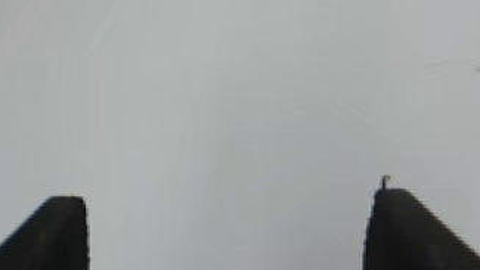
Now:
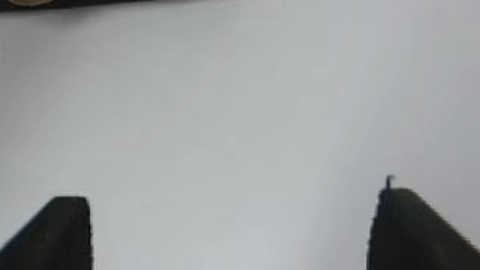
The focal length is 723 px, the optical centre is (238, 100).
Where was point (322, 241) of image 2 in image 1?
[138, 78]
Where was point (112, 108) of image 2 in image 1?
out of view
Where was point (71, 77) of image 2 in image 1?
out of view
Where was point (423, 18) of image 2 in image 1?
out of view
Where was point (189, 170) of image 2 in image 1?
out of view
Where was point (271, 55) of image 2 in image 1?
out of view
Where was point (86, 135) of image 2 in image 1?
out of view
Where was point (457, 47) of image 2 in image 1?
out of view
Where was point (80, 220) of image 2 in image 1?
on the gripper
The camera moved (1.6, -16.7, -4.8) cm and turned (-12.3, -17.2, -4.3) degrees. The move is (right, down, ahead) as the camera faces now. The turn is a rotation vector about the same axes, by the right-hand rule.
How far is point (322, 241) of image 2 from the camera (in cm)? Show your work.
In image 1: (138, 78)
Lens distortion: small
Without the rotation = (138, 78) rotated by (12.3, 17.2, 4.3) degrees = (366, -82)
Parallax in y = -82 - 241 = -323 px
Pixels from centre = -82 - 100 = -182 px
Depth = (focal length * move down - pixels from centre * move ahead) / parallax = (723 * (-16.7) - (-182) * (-4.8)) / (-323) = (-12074.1 - 873.6) / (-323) = -12947.7 / (-323) = 40.1 cm
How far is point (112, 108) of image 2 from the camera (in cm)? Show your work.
In image 1: out of view, so can't triangulate
Estimated depth ≈ 44.4 cm
